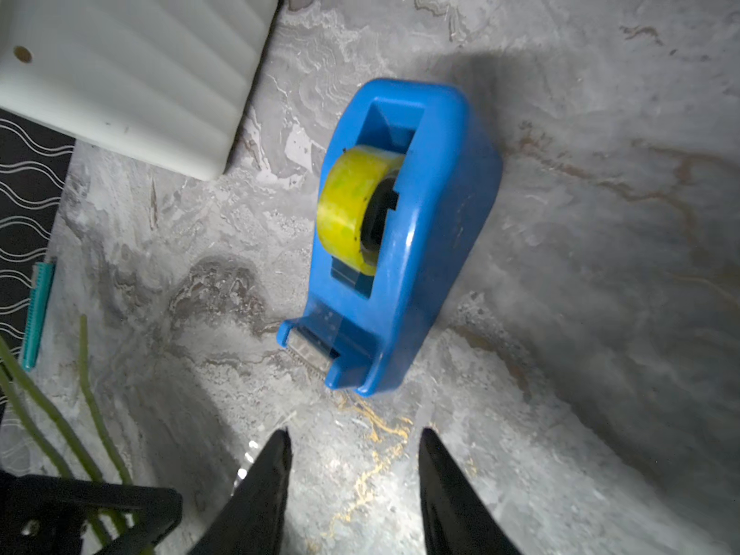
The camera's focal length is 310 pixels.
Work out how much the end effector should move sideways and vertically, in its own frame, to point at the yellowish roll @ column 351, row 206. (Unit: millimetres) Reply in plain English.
The sideways and vertical offset from the gripper's axis to the yellowish roll @ column 351, row 206 is 2 mm left and 60 mm up.
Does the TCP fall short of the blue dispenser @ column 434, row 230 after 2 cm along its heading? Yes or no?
yes
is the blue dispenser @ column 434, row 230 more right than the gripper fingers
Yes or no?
yes
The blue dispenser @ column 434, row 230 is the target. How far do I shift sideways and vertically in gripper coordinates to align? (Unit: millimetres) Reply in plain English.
To center the blue dispenser @ column 434, row 230 on the tool axis, the gripper moves 26 mm right and 52 mm up.
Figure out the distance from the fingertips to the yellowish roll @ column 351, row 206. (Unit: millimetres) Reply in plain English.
The yellowish roll @ column 351, row 206 lies roughly 71 mm from the fingertips.
